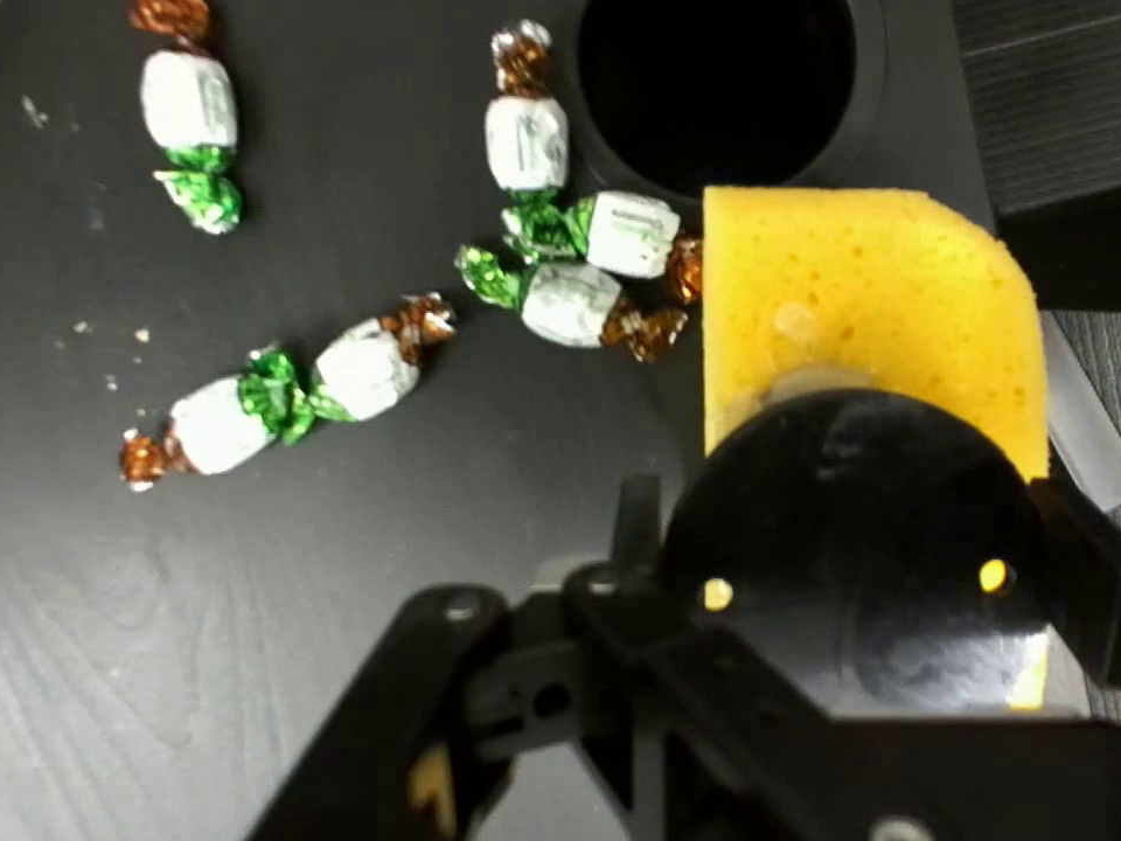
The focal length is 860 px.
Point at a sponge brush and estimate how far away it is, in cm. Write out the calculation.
Position in the image: (881, 292)
Opposite edges: (703, 331), (1042, 337)
Apparent span = sqrt((1042 - 703)**2 + (337 - 331)**2) = 339 px
Physical span ~ 6.6 cm
Depth = focal length * physical span / apparent span = 860 * 6.6 / 339 = 16.7 cm
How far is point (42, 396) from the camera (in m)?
0.235
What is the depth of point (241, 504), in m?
0.241
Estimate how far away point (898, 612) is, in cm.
14.4
